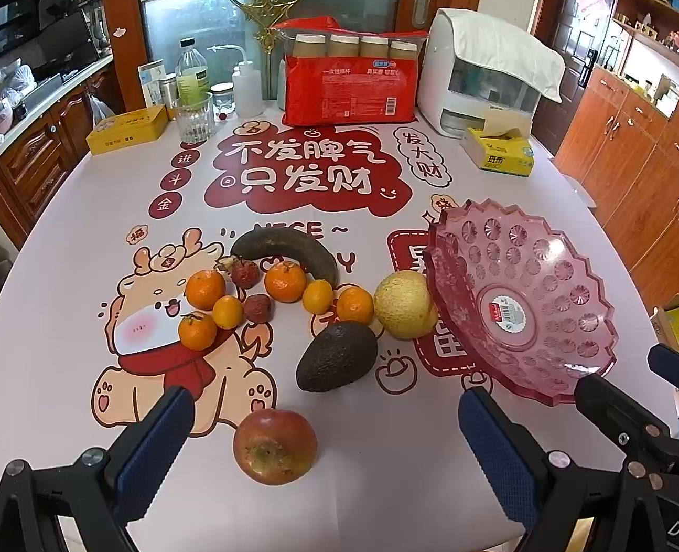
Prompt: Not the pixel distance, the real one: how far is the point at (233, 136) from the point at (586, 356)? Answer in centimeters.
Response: 68.9 centimeters

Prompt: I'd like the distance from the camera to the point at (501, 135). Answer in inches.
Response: 22.3 inches

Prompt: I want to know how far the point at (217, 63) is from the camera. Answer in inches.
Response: 22.9 inches

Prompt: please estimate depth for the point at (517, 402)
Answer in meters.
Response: 0.301 meters

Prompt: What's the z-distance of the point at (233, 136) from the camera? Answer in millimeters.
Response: 579 millimeters

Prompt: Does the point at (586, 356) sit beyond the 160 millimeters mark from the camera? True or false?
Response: true

